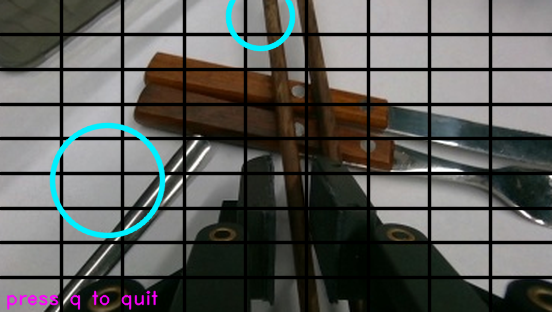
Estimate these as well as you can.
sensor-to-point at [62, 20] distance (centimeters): 13.3
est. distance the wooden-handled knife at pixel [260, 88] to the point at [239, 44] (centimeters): 3.7
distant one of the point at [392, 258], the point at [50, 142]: point at [50, 142]
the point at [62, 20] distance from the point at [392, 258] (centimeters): 15.3
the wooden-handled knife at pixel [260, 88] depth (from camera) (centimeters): 12.7
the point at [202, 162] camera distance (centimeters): 12.0
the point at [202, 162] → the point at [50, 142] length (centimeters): 5.8
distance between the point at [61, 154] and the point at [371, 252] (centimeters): 11.2
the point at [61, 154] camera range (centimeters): 11.6
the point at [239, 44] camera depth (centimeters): 15.1
